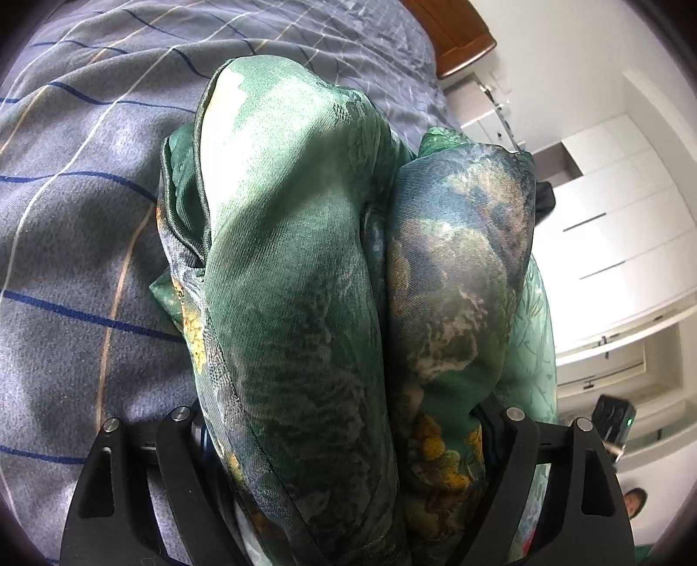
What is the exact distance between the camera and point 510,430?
0.215 ft

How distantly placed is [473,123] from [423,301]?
1814mm

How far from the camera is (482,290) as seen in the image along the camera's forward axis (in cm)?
7.2

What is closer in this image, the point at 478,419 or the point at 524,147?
the point at 478,419

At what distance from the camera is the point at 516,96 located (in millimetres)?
1430

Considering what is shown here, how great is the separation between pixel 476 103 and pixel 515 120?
29.01 inches

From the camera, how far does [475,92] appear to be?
52.11 inches

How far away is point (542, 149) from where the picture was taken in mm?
1903

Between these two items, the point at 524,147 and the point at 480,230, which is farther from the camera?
the point at 524,147

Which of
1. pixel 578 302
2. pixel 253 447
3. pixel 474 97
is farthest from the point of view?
pixel 578 302

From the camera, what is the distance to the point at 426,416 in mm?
70

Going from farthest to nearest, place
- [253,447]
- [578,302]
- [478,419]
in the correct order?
1. [578,302]
2. [478,419]
3. [253,447]

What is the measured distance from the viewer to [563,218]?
1.768m

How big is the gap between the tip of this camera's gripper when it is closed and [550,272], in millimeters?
2456

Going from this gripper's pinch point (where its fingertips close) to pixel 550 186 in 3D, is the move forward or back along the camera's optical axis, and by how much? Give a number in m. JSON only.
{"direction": "forward", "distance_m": 1.411}

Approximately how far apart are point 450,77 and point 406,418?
2.143 m

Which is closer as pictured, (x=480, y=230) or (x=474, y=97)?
(x=480, y=230)

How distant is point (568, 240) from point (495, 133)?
117.3cm

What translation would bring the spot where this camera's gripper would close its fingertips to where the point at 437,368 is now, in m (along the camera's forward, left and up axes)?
(-0.059, -0.026, 0.012)

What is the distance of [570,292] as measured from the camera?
1.703 meters

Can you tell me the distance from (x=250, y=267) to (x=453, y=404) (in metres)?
0.066

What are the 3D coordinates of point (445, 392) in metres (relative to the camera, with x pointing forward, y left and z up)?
(0.070, -0.028, -0.030)

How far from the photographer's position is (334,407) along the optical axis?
0.192 ft

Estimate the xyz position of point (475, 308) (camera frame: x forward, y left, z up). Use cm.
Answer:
(7.2, -3.7, -0.6)

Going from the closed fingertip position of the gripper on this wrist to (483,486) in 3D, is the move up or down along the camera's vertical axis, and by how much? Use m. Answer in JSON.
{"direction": "down", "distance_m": 0.024}

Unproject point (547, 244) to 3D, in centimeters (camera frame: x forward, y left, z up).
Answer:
(187.1, -175.5, 39.0)
